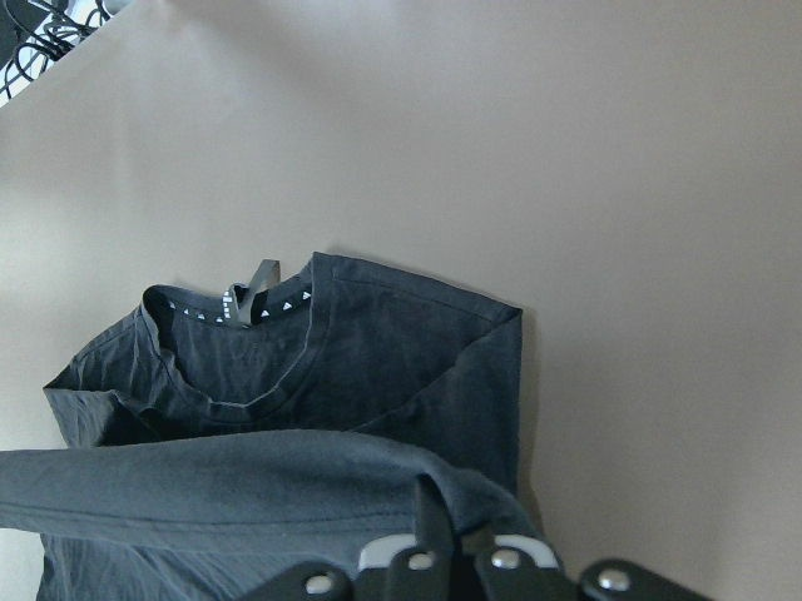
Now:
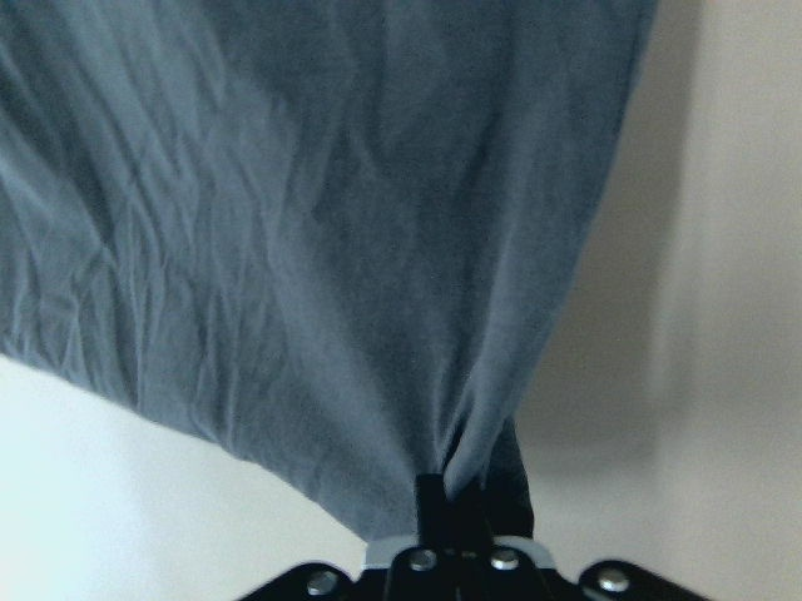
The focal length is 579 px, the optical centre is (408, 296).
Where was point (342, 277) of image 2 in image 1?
out of view
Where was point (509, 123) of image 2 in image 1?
out of view
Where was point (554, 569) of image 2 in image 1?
on the gripper
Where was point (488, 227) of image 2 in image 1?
out of view
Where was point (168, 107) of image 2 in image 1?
out of view
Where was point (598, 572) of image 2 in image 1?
on the gripper
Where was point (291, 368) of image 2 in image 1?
out of view
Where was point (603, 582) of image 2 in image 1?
on the gripper
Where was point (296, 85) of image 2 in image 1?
out of view
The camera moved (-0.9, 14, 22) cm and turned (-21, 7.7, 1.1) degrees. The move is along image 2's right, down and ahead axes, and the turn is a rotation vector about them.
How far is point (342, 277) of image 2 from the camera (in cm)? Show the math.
Same point in image 1: out of view, so can't triangulate
Depth ≈ 20.4 cm
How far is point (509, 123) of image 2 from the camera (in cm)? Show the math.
Same point in image 1: out of view, so can't triangulate
Depth ≈ 18.3 cm
